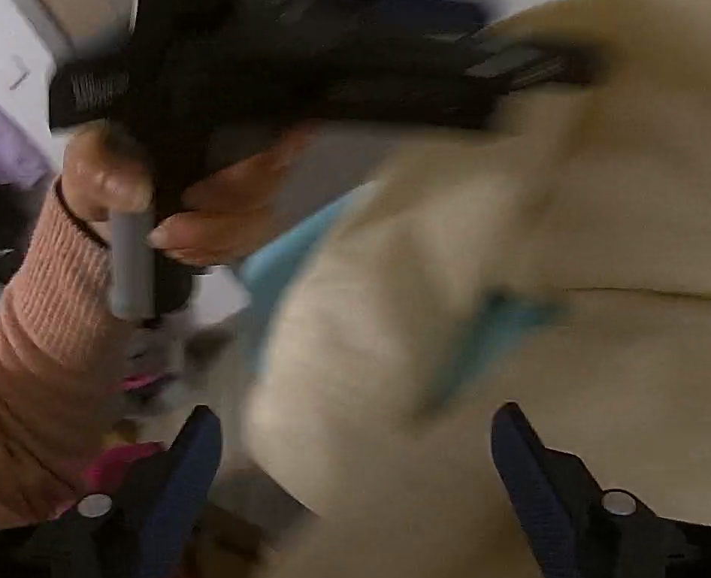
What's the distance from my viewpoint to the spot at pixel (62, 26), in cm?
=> About 108.5 centimeters.
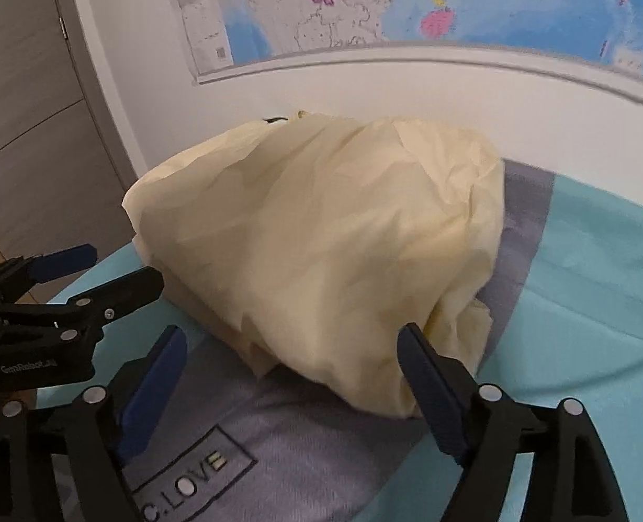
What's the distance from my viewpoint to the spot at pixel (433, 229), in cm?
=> About 18.3 centimeters.
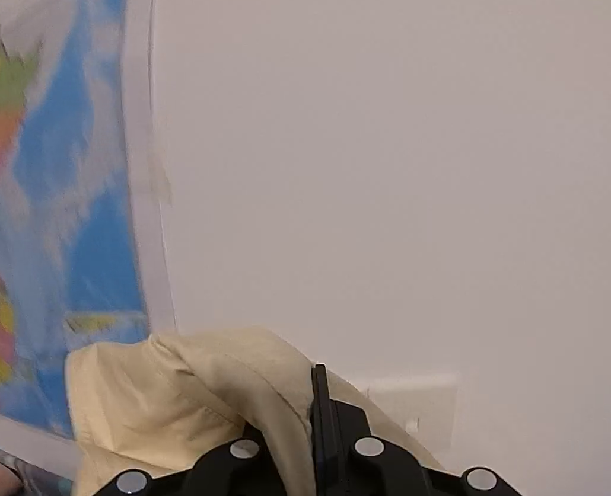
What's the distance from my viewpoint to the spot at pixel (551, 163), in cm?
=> About 29.4 centimeters.
